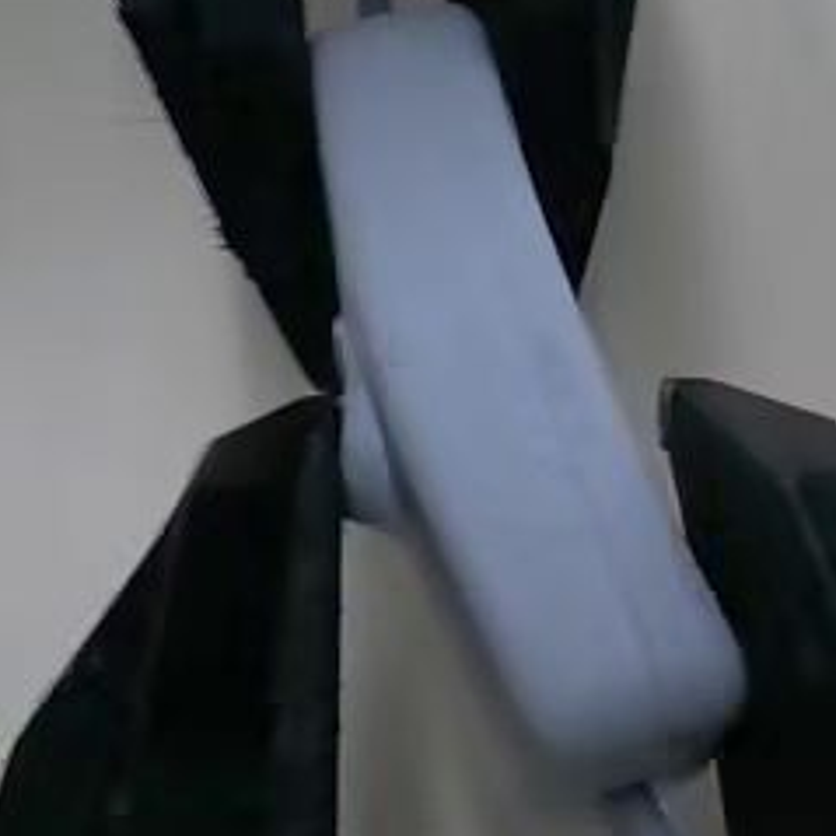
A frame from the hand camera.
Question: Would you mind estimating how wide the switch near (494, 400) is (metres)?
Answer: 0.018 metres

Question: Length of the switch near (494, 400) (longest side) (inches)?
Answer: 2.1 inches

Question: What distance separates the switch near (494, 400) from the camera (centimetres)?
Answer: 8.4 centimetres

